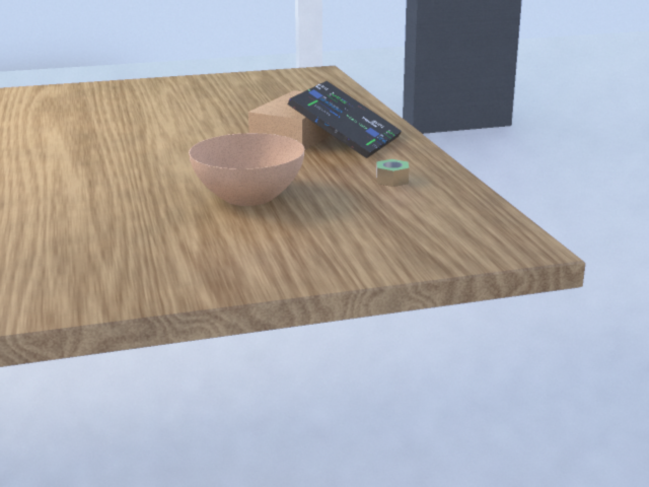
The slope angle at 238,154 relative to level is 62 degrees.
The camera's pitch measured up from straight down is 66 degrees.
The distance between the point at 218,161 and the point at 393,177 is 21 centimeters.
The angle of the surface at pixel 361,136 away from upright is 63 degrees.
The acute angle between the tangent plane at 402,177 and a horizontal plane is 90 degrees.
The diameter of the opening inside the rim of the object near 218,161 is 13 centimeters.
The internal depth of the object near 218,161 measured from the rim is 5 centimeters.
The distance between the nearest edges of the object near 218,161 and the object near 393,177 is 10 centimeters.
